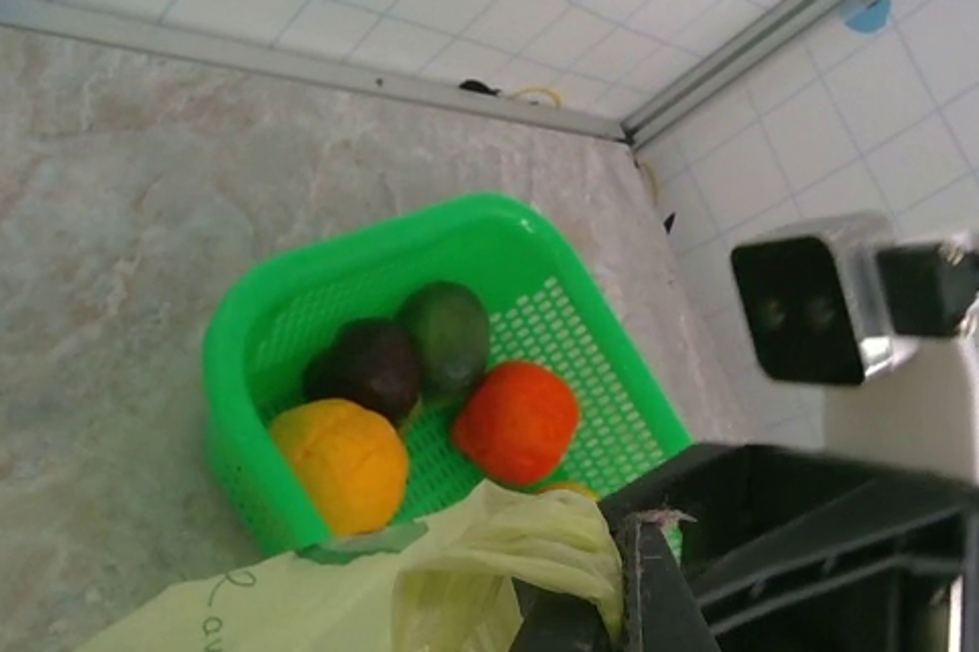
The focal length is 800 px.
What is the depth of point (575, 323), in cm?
51.9
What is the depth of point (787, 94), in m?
0.832
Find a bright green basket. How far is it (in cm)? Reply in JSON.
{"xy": [486, 242], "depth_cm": 49.5}
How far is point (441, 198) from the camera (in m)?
0.604
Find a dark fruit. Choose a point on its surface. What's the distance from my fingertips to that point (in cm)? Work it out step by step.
Where the fingertips would meet: at (610, 560), depth ≈ 9.6 cm
Dark fruit: at (368, 368), depth ≈ 41.2 cm
Ahead = object depth - fingertip depth = 41.2 - 9.6 = 31.6 cm
Right of the fingertips ≈ -12.1 cm
Down from the fingertips ≈ 1.0 cm
Distance = √(ahead² + right² + down²) = √(31.6² + (-12.1)² + 1.0²) = 33.9 cm
